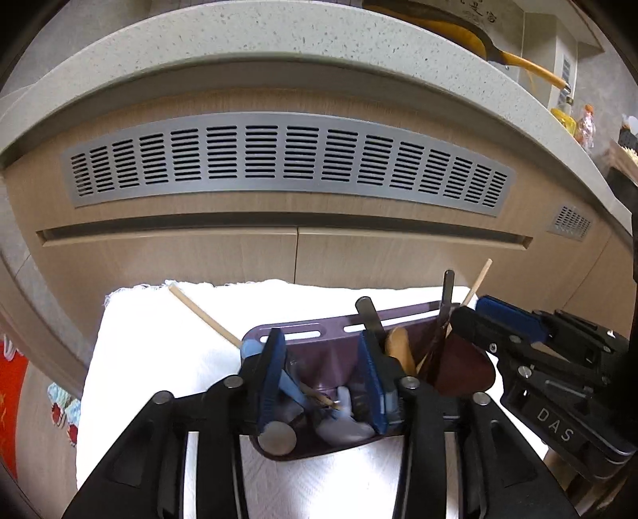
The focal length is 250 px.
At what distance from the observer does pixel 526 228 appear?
31.7 cm

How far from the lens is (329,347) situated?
0.167 meters

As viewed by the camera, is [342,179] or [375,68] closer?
[375,68]

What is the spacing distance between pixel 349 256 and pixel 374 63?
0.224m

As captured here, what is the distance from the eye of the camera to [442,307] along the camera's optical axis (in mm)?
188

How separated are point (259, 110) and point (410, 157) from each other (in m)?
0.156

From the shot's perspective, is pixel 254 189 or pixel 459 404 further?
pixel 254 189

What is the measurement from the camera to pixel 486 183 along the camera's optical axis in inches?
10.00

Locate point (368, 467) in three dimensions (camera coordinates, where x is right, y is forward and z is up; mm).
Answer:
(46, 173, -187)

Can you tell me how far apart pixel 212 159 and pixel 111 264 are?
220 millimetres

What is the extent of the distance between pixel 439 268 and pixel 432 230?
0.070 metres

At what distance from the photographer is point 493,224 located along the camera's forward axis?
303 mm

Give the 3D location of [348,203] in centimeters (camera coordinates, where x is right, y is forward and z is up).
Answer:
(3.1, 25.6, 7.1)

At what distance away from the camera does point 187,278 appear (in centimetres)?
29.3

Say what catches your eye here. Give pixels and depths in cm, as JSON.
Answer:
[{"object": "cabinet vent", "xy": [287, 164], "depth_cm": 21.8}, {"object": "purple caddy", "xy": [315, 339], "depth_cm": 16.2}, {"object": "white cloth", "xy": [168, 371], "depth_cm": 21.3}]

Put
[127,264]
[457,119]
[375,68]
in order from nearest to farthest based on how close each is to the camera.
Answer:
[375,68] < [457,119] < [127,264]

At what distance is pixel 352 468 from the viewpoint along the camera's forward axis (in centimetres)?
17.2

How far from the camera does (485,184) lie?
0.254m
